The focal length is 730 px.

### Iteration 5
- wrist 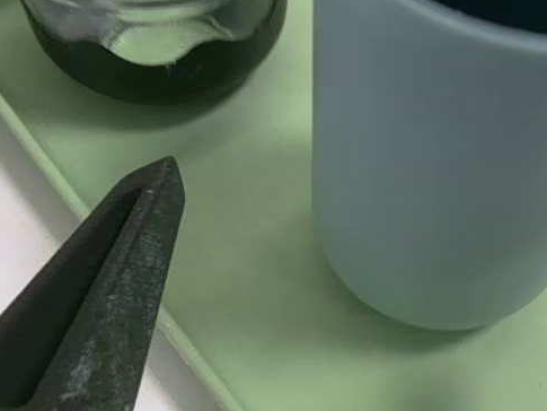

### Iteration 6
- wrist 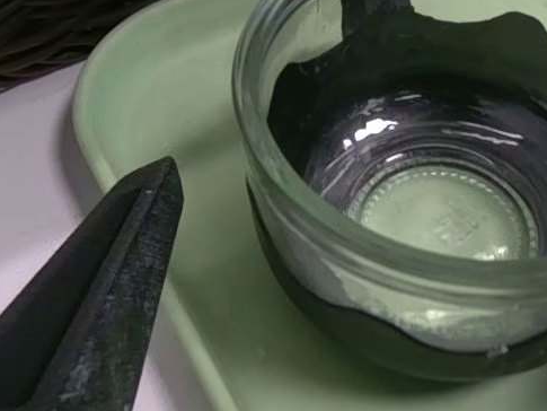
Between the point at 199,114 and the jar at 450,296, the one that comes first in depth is the jar at 450,296.
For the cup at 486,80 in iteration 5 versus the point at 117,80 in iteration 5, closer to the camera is the cup at 486,80 in iteration 5.
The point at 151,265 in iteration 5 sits 11.0 centimeters from the camera.
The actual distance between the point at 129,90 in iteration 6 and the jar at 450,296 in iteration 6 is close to 10.6 centimeters.
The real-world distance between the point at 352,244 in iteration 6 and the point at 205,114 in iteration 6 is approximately 8.4 centimeters.
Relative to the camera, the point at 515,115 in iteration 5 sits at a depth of 10.6 centimeters.
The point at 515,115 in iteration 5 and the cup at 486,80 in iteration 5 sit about 0.9 centimeters from each other.
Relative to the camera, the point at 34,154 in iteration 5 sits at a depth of 20.6 centimeters.
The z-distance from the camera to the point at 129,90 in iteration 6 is 17.7 centimeters.
